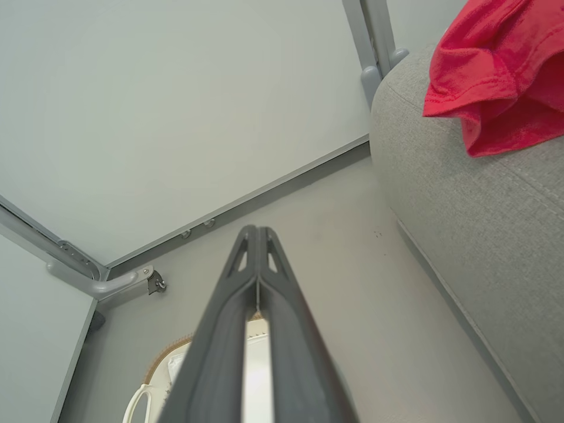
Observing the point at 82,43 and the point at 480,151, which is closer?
the point at 480,151

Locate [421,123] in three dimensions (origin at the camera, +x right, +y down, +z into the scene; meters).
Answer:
(0.157, -0.100, 0.352)

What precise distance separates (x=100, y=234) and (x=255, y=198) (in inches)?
20.51

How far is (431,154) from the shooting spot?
0.333 metres

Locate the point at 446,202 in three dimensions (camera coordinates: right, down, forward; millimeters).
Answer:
(167, -8, 314)

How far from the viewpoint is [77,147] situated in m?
0.691

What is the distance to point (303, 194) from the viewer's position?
2.923 feet

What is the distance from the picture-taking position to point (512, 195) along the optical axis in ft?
0.795

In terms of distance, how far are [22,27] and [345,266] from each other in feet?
2.711

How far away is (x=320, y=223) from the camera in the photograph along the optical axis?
2.553 ft

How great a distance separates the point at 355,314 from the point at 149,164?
2.064 feet

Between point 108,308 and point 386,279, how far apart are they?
89.7 cm

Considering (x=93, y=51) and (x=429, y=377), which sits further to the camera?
(x=93, y=51)

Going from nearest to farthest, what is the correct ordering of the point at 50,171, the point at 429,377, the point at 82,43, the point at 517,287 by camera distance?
the point at 517,287, the point at 429,377, the point at 82,43, the point at 50,171

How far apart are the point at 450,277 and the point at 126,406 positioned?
2.471 ft

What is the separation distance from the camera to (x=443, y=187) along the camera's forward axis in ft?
1.038

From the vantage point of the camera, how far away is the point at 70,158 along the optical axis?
0.704 meters

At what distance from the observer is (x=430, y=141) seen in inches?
13.14

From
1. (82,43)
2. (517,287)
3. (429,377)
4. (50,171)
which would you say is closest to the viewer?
(517,287)

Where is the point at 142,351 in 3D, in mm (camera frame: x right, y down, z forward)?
(-383, 386, 725)

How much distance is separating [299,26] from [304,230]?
0.465 meters

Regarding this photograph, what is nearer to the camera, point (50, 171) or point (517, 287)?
point (517, 287)

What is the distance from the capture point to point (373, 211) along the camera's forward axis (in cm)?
72.8
